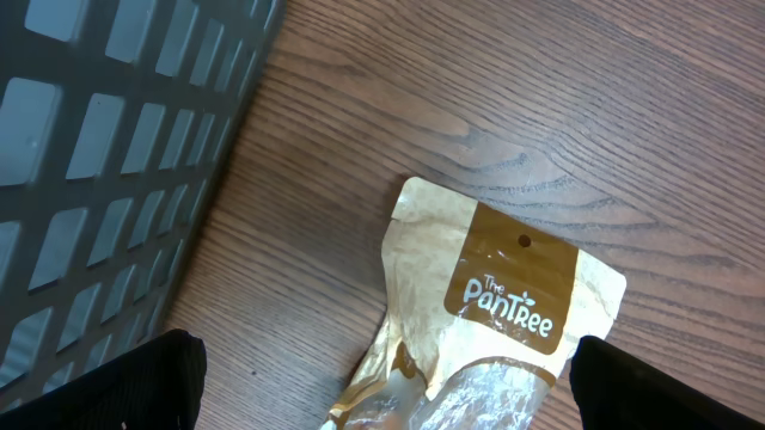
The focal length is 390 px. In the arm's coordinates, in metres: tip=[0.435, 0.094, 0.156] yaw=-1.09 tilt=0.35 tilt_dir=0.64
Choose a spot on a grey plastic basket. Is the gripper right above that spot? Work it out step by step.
Grey plastic basket: at (128, 72)
Spot straight below the gripper: (394, 250)
Error right in the image ≈ -0.075 m
Error up in the image ≈ 0.072 m
Image right, in the arm's axes = (cos(yaw), sin(yaw)) = (cos(-1.09), sin(-1.09)) = (0.462, -0.887)
Image up, in the arm's axes = (-sin(yaw), cos(yaw)) = (0.887, 0.462)
Move = error right × image right + error up × image up = -0.075 × (0.462, -0.887) + 0.072 × (0.887, 0.462) = (0.029, 0.100) m
New position = tip + move = (0.435, 0.094) + (0.029, 0.100) = (0.464, 0.194) m
Length of the move = √(0.029² + 0.100²) = 0.104 m
Lined up (within 0.02 m)? 0.104 ≥ 0.02, so no
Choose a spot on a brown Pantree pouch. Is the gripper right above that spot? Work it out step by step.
Brown Pantree pouch: at (500, 293)
Spot straight below the gripper: (394, 250)
Error right in the image ≈ 0.057 m
Error up in the image ≈ -0.020 m
Image right, in the arm's axes = (cos(yaw), sin(yaw)) = (cos(-1.09), sin(-1.09)) = (0.462, -0.887)
Image up, in the arm's axes = (-sin(yaw), cos(yaw)) = (0.887, 0.462)
Move = error right × image right + error up × image up = 0.057 × (0.462, -0.887) + (-0.020) × (0.887, 0.462) = (0.009, -0.060) m
New position = tip + move = (0.435, 0.094) + (0.009, -0.060) = (0.444, 0.034) m
Length of the move = √(0.009² + (-0.060)²) = 0.061 m
Lined up (within 0.02 m)? 0.061 ≥ 0.02, so no
